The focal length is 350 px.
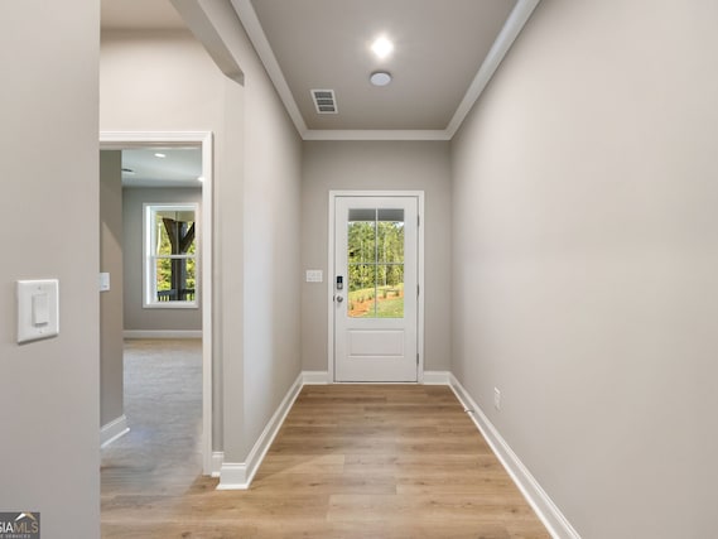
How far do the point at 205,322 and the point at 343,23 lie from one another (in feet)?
6.42

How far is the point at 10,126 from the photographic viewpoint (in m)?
0.68

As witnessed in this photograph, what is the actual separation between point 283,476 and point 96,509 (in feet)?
4.46

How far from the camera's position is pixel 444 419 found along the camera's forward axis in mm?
2832

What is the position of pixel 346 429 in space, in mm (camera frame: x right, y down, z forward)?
(-93, 1232, 2662)

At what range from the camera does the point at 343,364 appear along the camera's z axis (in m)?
3.73

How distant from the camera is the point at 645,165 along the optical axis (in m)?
1.09

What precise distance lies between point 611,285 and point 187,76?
2.51 meters

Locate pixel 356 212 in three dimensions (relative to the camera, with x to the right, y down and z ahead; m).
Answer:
(-0.02, -0.61, 3.72)

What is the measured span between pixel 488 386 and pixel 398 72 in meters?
2.41

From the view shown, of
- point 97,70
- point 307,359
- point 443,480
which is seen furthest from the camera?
point 307,359

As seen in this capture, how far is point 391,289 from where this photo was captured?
3.73 meters

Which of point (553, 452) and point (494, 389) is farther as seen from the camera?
point (494, 389)

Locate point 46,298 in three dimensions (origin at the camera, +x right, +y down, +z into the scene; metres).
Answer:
(-0.66, 0.06, 0.74)

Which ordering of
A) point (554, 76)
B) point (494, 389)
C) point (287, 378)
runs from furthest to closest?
point (287, 378), point (494, 389), point (554, 76)

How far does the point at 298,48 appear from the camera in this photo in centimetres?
228

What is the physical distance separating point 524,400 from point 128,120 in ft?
9.49

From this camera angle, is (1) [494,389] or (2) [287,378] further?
(2) [287,378]

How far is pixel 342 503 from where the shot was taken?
6.04ft

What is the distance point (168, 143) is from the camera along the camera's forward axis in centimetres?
214

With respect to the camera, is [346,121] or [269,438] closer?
[269,438]

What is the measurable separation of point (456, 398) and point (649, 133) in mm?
2772

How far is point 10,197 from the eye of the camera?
0.68 m
